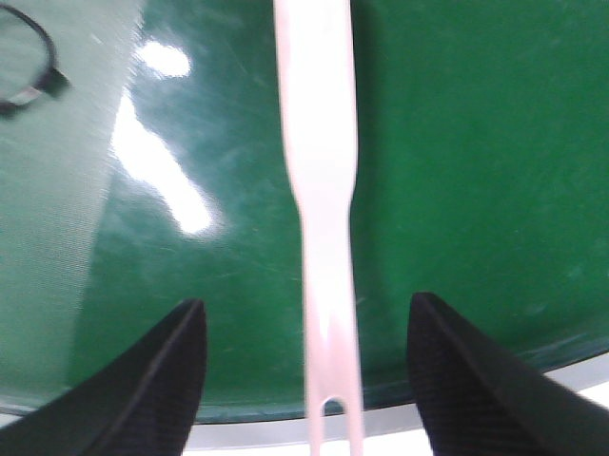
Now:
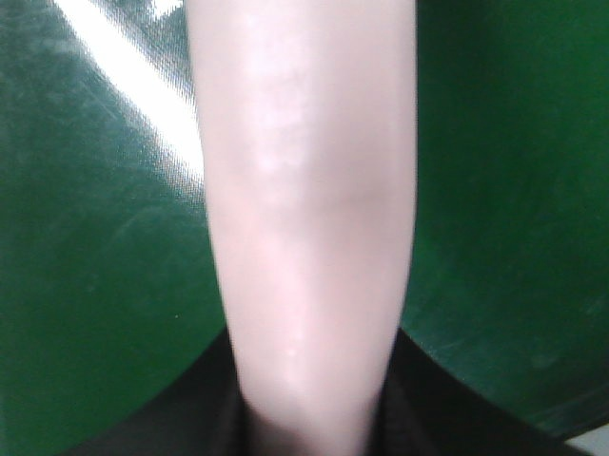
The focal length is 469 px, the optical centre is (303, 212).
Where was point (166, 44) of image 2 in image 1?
hidden
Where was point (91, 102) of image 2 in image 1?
[230, 55]
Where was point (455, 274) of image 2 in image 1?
[476, 230]
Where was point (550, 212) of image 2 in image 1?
[549, 194]
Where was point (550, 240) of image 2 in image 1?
[547, 215]
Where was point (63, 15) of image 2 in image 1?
out of view
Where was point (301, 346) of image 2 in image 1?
moved
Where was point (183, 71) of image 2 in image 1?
hidden
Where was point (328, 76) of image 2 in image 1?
out of view
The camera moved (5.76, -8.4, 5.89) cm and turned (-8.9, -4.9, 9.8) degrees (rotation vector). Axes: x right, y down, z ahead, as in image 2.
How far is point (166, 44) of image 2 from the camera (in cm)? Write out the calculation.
In image 1: hidden, so can't triangulate
Estimated depth ~ 21.6 cm
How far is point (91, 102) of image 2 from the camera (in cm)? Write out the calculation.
In image 1: (230, 55)
Lens distortion: small
Corrected for the turn = (230, 55) rotated by (8.9, 4.9, -9.8) degrees = (234, -16)
Disparity in x = 234 - 91 = 143 px
Pixels from centre = 234 - 303 = -69 px
Depth = (focal length * move right - pixels from centre * move ahead) / disparity = (469 * 5.76 - (-69) * 5.89) / 143 = (2701.44 - (-406.41)) / 143 = 3107.85 / 143 = 21.7 cm
